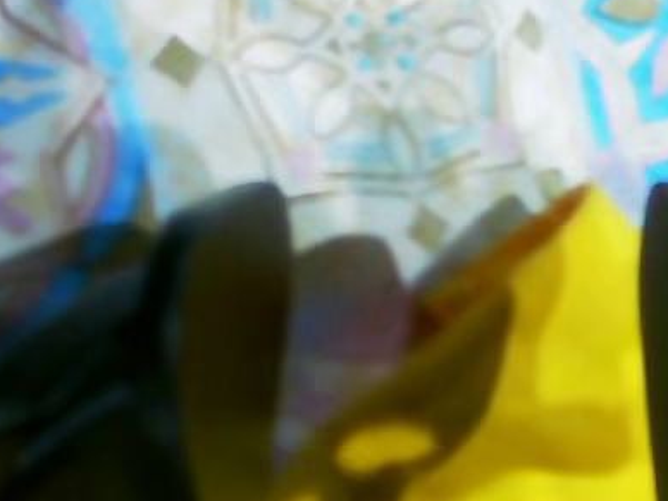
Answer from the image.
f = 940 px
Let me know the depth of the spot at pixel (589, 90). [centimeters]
~20.3 cm
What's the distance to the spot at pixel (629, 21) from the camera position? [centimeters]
~21.0 cm
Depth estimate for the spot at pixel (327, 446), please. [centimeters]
~15.7 cm
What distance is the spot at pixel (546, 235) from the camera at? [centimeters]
~18.6 cm
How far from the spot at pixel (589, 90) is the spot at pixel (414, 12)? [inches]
~1.7 in
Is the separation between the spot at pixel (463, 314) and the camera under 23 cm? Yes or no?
Yes
